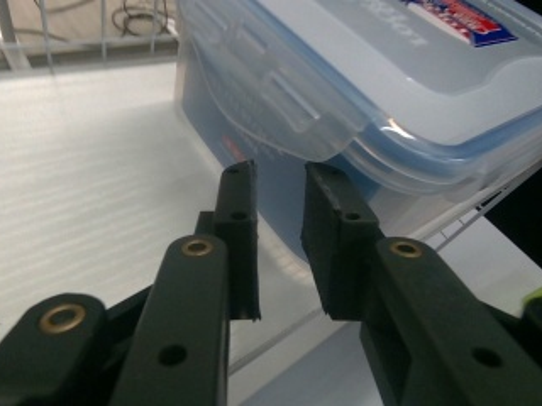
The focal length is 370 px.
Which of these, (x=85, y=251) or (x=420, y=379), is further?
(x=85, y=251)

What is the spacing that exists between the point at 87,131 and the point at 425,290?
1.387 feet

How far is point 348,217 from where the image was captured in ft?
0.288

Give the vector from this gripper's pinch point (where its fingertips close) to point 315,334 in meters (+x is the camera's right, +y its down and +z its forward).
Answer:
(0.034, 0.114, 0.215)

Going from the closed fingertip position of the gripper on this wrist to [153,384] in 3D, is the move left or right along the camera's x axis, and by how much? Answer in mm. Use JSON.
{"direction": "left", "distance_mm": 21}

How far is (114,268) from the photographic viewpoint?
1.008ft

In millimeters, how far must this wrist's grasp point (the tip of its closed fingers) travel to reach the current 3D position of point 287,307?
241

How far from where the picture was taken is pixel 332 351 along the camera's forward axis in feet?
1.106

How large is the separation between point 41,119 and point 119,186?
12.8 centimetres

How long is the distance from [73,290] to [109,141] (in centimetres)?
18.4

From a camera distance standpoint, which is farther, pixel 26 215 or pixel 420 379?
pixel 26 215

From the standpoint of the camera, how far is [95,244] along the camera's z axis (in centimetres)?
31.9

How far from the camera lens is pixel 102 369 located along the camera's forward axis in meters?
0.059

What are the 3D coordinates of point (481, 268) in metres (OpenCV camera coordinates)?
(0.264, 0.082, 0.470)

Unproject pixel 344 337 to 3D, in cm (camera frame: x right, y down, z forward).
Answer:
(6.9, 12.7, 35.0)

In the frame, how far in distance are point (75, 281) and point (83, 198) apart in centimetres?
9.3

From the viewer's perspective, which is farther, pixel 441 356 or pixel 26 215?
pixel 26 215

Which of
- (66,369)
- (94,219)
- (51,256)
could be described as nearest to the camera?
(66,369)

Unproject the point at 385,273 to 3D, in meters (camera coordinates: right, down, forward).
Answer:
(0.022, 0.014, 0.072)

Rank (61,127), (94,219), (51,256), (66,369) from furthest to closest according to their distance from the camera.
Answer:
(61,127), (94,219), (51,256), (66,369)

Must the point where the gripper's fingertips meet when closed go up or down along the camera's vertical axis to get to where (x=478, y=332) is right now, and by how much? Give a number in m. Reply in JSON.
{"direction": "down", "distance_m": 0.018}

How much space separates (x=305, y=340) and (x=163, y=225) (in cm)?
17.0

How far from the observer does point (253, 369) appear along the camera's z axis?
290mm

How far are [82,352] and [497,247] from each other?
0.563m

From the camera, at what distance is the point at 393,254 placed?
77mm

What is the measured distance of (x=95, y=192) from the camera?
1.173 feet

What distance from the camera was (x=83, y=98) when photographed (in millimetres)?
435
